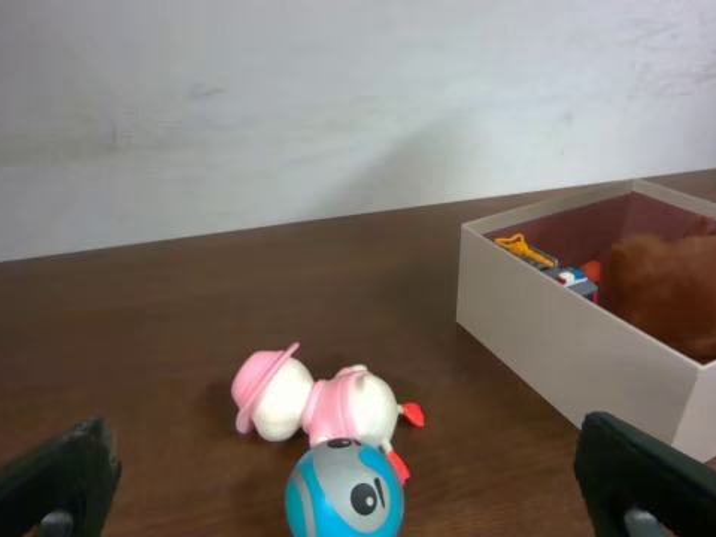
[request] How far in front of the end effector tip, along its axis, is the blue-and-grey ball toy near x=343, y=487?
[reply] 0.083 meters
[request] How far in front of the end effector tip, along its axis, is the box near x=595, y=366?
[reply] 0.160 meters
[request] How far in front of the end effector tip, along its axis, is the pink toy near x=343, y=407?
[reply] 0.149 meters
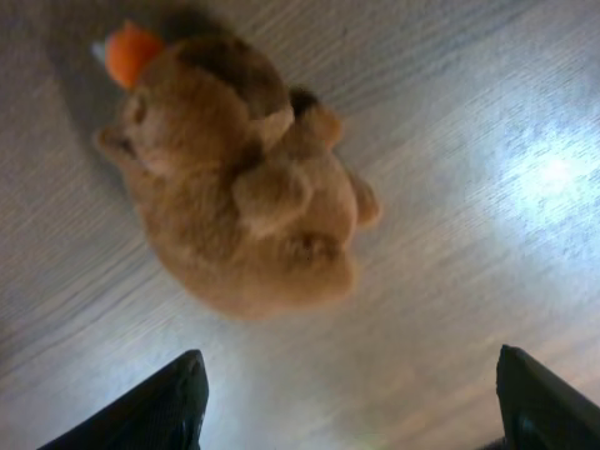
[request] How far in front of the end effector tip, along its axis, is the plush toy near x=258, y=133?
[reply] 0.071 meters
